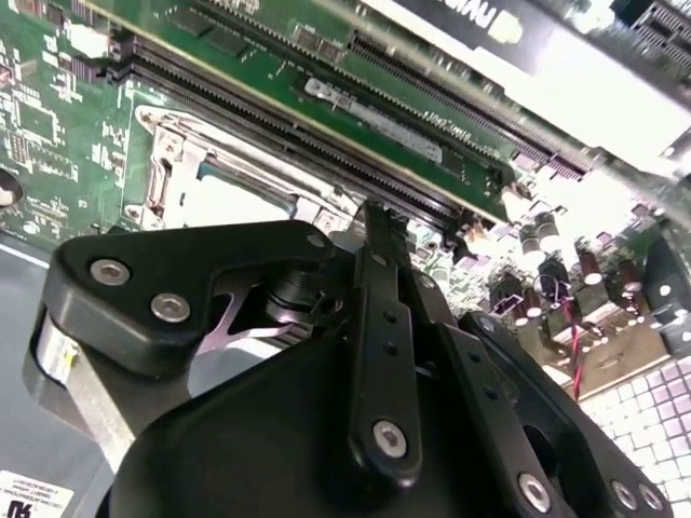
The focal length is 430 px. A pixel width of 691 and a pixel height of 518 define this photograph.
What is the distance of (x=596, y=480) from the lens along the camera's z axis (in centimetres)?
7.7

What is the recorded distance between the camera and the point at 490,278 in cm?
19.2

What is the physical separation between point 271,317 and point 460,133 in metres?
0.091

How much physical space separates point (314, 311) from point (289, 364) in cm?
3.4

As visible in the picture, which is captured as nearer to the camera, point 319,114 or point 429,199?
point 319,114

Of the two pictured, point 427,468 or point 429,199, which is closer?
point 427,468

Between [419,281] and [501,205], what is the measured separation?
0.039 m

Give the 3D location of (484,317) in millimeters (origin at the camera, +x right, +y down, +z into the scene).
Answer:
(41, 18, 124)

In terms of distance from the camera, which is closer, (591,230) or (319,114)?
(319,114)

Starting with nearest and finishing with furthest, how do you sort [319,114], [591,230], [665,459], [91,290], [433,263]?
[91,290], [319,114], [665,459], [591,230], [433,263]

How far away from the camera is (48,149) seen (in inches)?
7.35

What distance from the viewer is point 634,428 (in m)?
0.156

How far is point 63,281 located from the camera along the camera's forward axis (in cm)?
6.7

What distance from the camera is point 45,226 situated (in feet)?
0.732

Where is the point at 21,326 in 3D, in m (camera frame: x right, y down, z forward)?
(-0.161, 0.035, 0.212)

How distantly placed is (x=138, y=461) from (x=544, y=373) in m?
0.092

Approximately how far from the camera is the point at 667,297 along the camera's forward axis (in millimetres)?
160

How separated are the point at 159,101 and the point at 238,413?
0.451ft

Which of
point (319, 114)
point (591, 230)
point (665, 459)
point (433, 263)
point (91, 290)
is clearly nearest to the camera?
point (91, 290)

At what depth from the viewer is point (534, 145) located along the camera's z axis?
0.136m

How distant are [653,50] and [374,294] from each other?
0.101 metres

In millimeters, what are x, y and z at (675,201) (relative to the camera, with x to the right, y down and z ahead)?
(61, -10, 78)

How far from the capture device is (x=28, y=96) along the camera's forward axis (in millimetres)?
169
